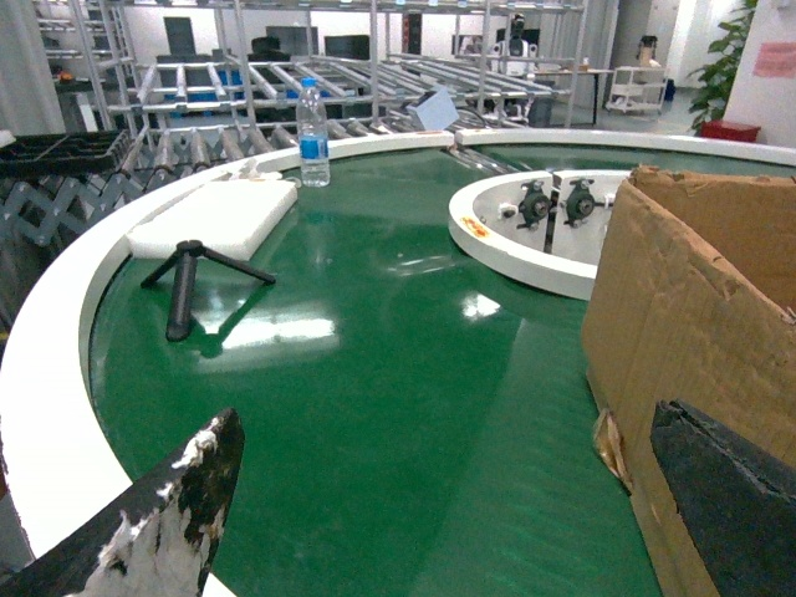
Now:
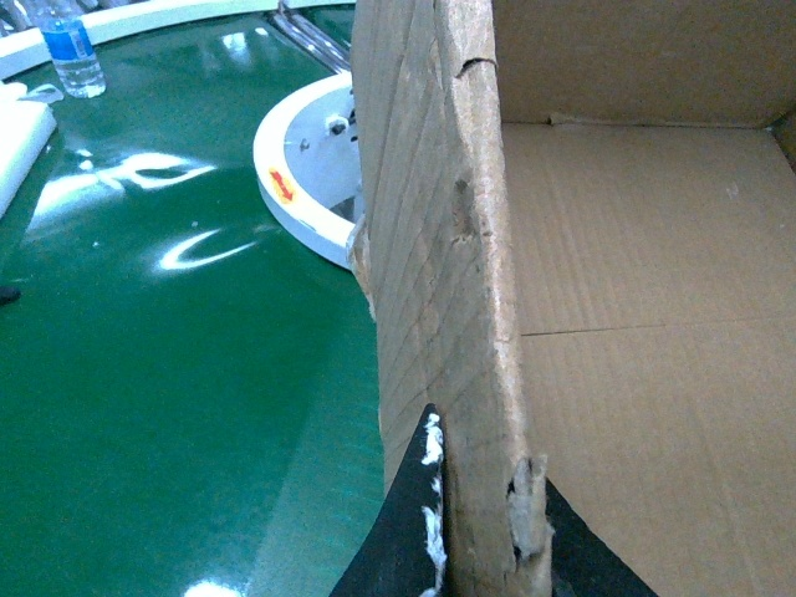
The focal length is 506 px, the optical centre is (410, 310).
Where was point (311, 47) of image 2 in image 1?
[479, 166]
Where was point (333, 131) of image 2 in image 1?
[505, 214]
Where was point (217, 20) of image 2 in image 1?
[406, 151]
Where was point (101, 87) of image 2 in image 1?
[326, 182]
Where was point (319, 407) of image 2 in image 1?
[516, 365]
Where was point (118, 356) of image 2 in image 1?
[348, 320]
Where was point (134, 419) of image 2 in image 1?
[364, 356]
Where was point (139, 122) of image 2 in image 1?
[354, 199]
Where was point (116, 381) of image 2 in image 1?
[347, 333]
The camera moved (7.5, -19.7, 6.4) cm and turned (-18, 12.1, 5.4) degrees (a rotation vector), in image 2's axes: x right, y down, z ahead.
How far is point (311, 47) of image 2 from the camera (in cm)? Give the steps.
In image 1: (479, 166)
Lens distortion: small
Without the rotation = (479, 166) rotated by (18, -12.1, -5.4) degrees = (349, -31)
Parallax in y = -31 − 47 = -78 px
Pixels from centre = -31 − 310 = -341 px
Depth = (focal length × move down − pixels from centre × move ahead) / parallax = (506 × (-19.7) − (-341) × 6.4) / (-78) = (-9968.2 − (-2182.4)) / (-78) = -7785.8 / (-78) = 99.8 cm
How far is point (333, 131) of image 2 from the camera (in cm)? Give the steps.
In image 1: (505, 214)
Lens distortion: small
Without the rotation = (505, 214) rotated by (18, -12.1, -5.4) degrees = (383, 31)
Parallax in y = 31 − 131 = -100 px
Pixels from centre = 31 − 310 = -279 px
Depth = (focal length × move down − pixels from centre × move ahead) / parallax = (506 × (-19.7) − (-279) × 6.4) / (-100) = (-9968.2 − (-1785.6)) / (-100) = -8182.6 / (-100) = 81.8 cm
